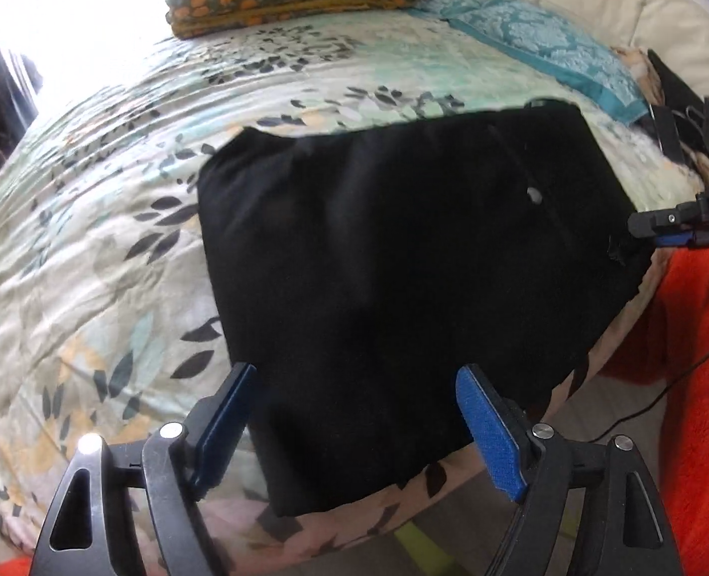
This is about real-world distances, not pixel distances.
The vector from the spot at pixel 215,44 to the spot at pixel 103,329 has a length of 82.5 cm.
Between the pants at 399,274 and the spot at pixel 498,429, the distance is 9.5 cm.
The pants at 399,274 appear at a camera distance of 15.6 cm.
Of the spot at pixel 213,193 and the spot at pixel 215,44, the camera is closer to the spot at pixel 213,193.
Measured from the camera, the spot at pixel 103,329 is 17.0 cm away.
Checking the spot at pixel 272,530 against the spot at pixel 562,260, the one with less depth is the spot at pixel 272,530.
